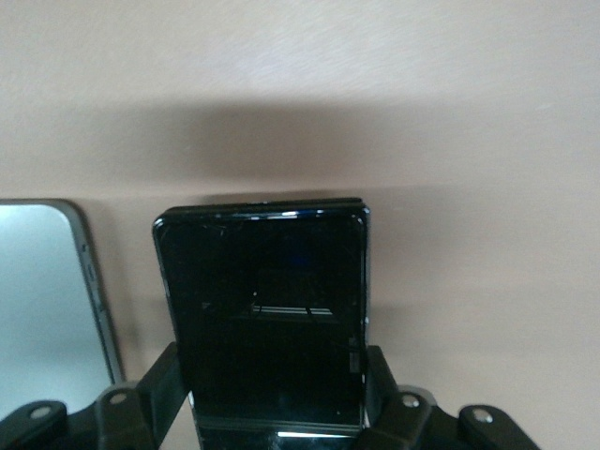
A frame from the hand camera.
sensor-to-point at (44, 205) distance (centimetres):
14.3
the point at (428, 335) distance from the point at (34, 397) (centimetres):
19.3
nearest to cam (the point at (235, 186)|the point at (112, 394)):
point at (112, 394)
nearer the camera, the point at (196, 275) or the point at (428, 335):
point at (196, 275)
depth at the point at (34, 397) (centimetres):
17.5
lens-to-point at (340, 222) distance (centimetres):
11.7
